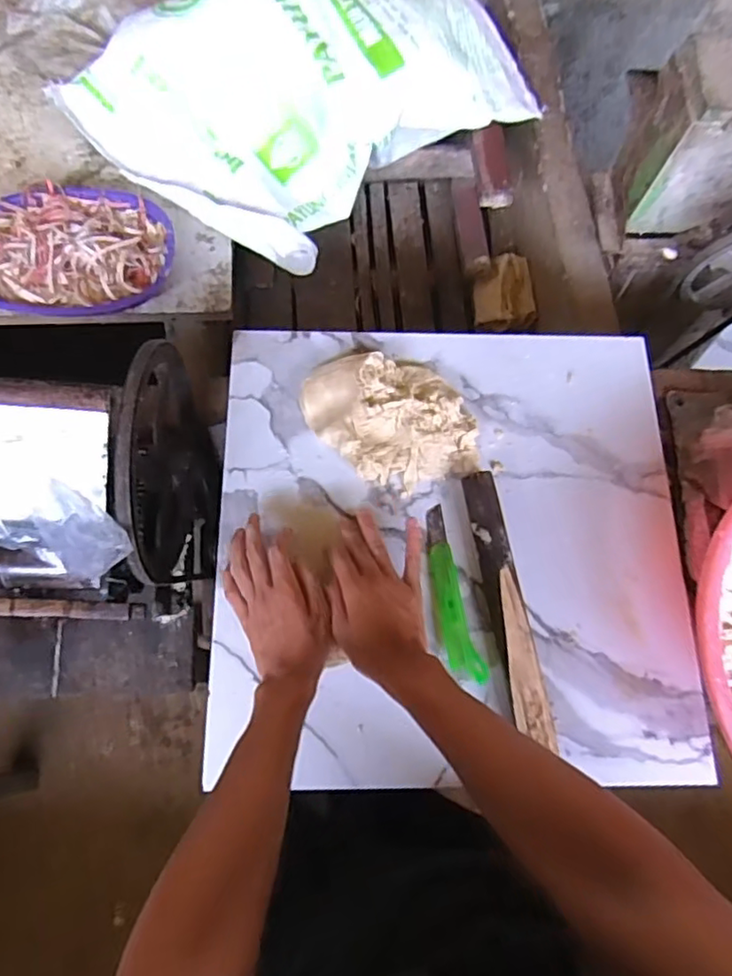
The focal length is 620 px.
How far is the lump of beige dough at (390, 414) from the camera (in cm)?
68.9
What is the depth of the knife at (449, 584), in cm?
64.1
